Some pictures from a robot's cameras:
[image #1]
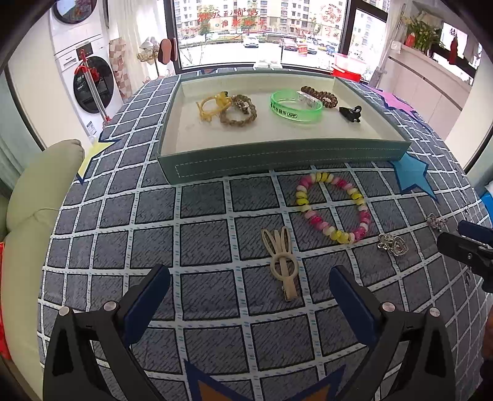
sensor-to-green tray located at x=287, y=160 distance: 6.4 in
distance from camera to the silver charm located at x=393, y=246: 5.0 in
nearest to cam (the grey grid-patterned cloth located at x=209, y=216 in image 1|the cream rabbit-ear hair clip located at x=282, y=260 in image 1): the cream rabbit-ear hair clip
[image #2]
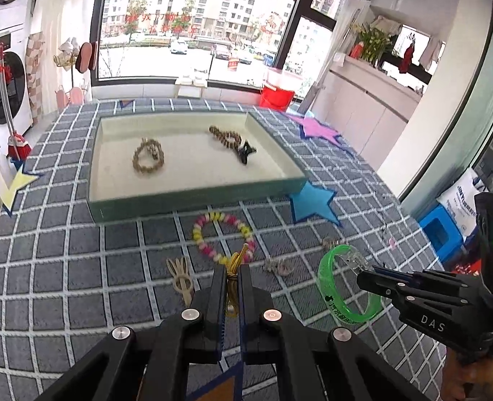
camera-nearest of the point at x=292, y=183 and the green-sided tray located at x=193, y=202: the green-sided tray located at x=193, y=202
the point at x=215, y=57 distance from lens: 69.3 in
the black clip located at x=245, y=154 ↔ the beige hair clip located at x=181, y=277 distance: 8.6 in
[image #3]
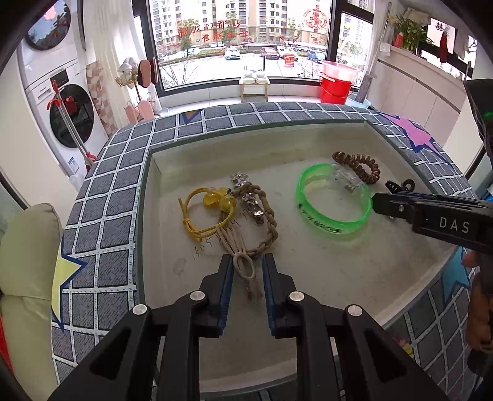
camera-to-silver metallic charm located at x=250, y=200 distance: 6.1 in
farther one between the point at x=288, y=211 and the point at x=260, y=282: the point at x=288, y=211
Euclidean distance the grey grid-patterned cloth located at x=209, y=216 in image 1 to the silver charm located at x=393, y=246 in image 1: 6.2 in
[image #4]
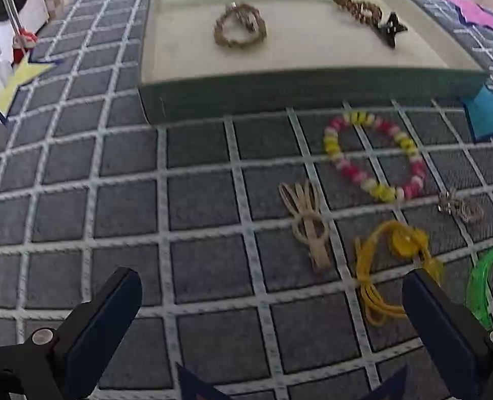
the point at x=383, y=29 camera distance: 9.9 in
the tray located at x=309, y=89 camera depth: 7.5 in
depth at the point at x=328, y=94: 7.8 in
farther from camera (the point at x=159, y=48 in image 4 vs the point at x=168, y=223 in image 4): the point at x=159, y=48 in image 4
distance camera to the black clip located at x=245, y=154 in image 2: 13.7 in
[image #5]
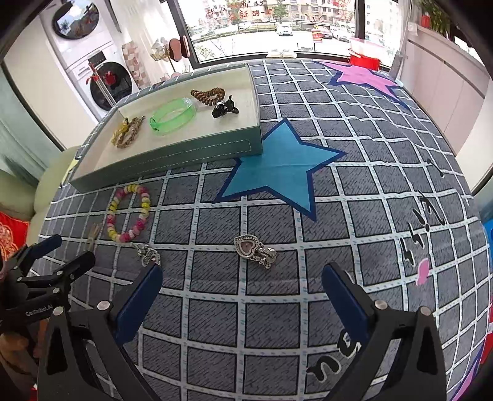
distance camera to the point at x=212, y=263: 5.5 in
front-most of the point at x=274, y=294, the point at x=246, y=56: the point at x=274, y=294
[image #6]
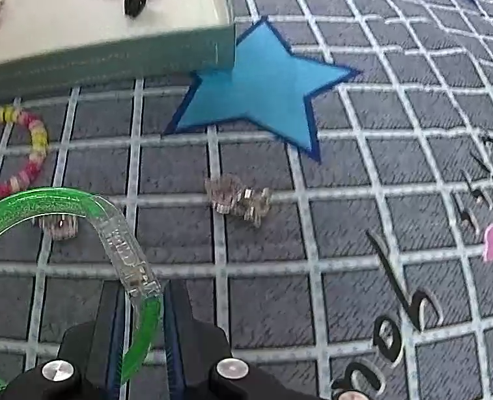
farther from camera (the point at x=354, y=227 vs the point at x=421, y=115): the point at x=421, y=115
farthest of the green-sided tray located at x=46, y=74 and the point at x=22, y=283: the green-sided tray located at x=46, y=74
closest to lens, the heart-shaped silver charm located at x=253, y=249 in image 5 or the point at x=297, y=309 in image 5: the point at x=297, y=309 in image 5
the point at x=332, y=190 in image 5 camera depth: 5.9 in
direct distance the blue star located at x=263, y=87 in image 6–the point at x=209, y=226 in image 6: 4.0 in
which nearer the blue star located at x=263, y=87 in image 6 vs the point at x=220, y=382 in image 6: the point at x=220, y=382 in image 6
